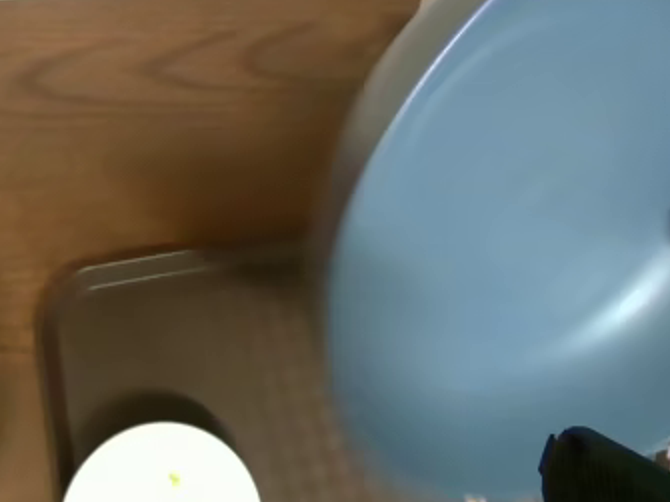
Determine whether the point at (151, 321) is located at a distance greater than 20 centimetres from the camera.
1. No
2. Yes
2
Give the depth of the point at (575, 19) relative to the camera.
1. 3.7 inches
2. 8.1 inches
2
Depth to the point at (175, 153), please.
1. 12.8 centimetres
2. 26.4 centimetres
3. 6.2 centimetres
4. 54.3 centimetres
4
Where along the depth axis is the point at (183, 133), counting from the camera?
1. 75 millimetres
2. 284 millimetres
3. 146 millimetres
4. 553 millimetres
4
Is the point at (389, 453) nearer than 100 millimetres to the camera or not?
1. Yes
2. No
2
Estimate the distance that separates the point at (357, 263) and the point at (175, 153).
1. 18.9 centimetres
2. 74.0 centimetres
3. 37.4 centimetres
3
